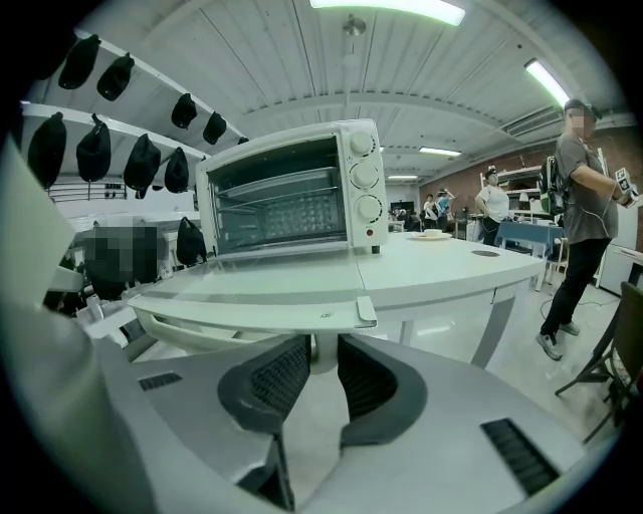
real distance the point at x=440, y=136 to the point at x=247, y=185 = 4.620m
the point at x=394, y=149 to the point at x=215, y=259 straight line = 4.828m
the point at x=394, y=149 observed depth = 3.396m
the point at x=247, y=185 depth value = 0.298m
